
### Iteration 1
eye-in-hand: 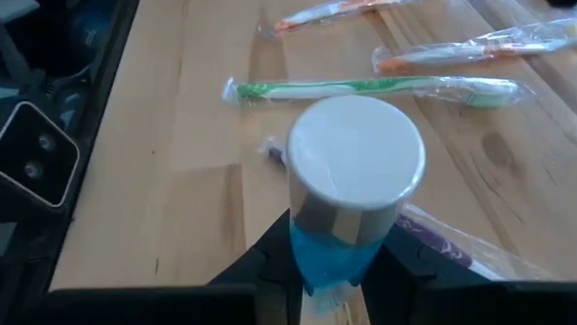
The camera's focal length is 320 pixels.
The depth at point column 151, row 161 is 19.9 centimeters.
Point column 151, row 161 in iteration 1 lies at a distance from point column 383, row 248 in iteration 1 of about 16.6 centimeters.

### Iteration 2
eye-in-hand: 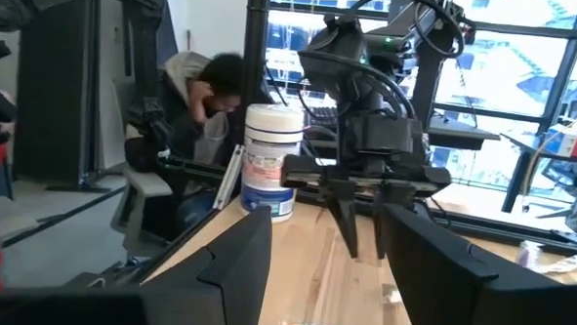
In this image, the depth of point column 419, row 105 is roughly 58.3 centimeters.
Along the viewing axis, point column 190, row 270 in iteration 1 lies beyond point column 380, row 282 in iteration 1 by 8.1 centimeters.
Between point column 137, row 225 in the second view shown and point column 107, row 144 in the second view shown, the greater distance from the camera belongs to point column 107, row 144 in the second view shown.
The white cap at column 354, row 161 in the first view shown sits 4.9 centimeters from the camera.
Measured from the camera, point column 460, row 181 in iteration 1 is 17.5 centimeters away.
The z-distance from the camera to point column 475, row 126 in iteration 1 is 19.8 centimeters.
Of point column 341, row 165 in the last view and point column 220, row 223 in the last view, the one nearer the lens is point column 341, row 165 in the last view.
